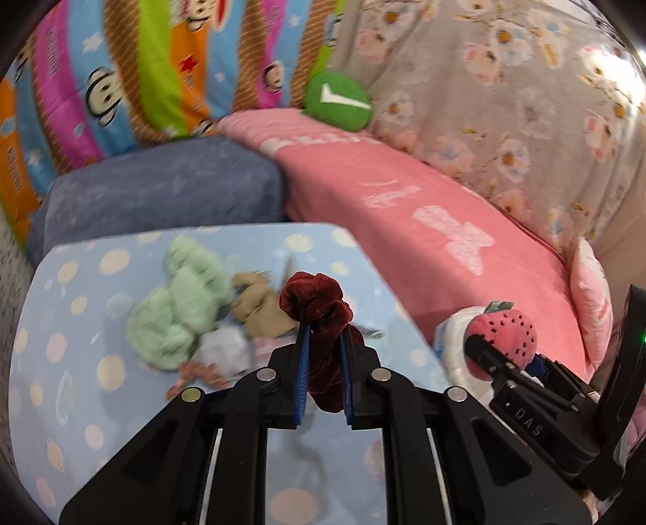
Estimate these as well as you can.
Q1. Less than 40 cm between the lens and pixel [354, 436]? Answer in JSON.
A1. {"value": true}

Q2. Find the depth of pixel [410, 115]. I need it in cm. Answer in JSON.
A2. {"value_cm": 94.5}

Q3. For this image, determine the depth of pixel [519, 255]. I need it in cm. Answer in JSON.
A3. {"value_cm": 60.6}

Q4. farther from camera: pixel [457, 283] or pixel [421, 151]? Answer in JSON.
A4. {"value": "pixel [421, 151]"}

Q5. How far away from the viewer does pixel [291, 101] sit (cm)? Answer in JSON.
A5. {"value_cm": 98.2}

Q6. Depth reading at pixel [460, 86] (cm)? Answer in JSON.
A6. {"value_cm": 71.2}

